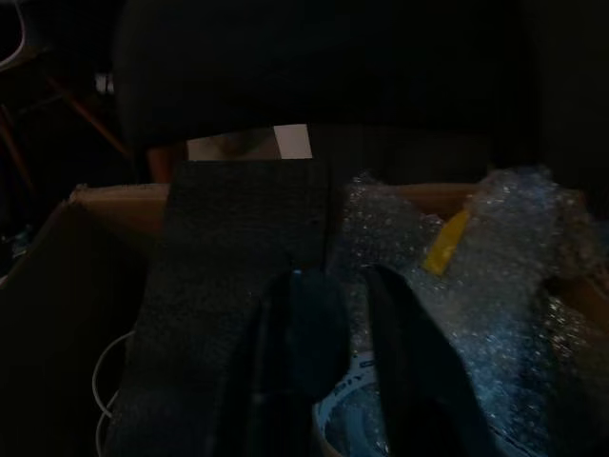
I want to know how far the spot at pixel (158, 104) is from the camera. Roughly is fine. Say it as you would aloud.
Four hundred twenty-seven millimetres.

Ranking the spot at pixel (170, 350) and the spot at pixel (168, 62) by distance from the camera, which comes out farther?
The spot at pixel (168, 62).

How much further away from here is the spot at pixel (195, 251) than the spot at pixel (533, 343)? Roughly is fine. Say it as you would aloud.
Fifty-seven millimetres.

Need depth of the spot at pixel (155, 107) from the camera. Roughly is fine. Say it as you would aloud.
Four hundred twenty-nine millimetres.

How far from the camera would you say the spot at pixel (179, 305) is? Roughly is fine. Say it as you would aloud.
Two hundred ninety-one millimetres.

